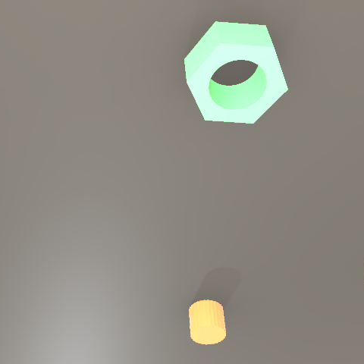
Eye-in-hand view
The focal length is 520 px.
[request] So is the cap at (207, 322) closer to the fingertips, or the nut at (245, 93)?
[reply] the nut
